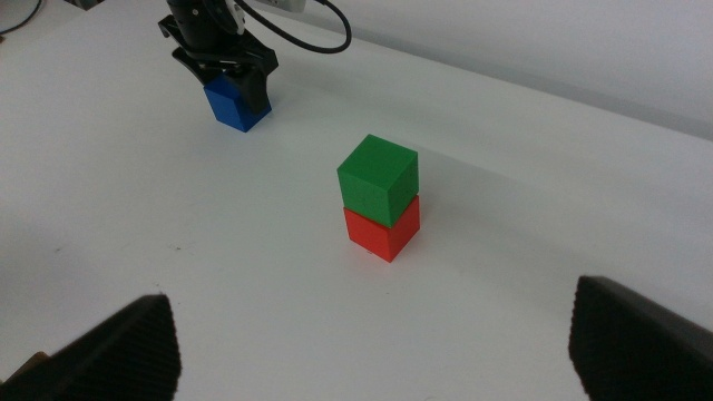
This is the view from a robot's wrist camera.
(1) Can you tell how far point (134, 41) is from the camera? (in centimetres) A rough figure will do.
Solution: 77 centimetres
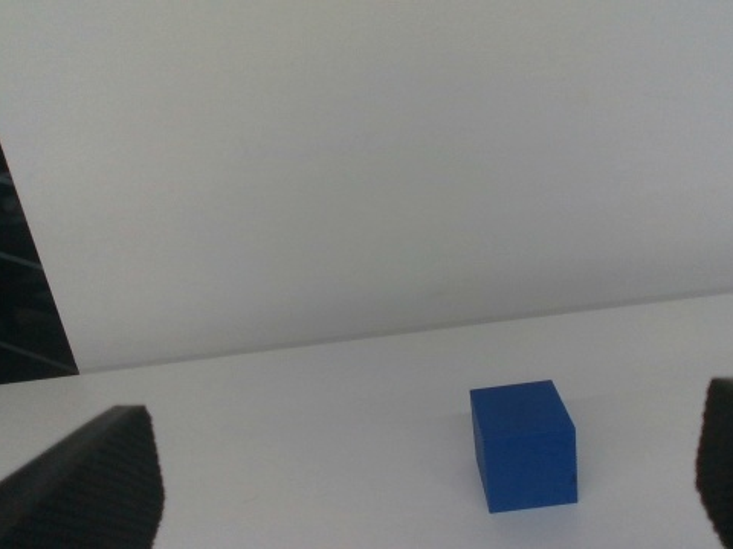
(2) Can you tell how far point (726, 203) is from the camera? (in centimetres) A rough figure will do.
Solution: 60 centimetres
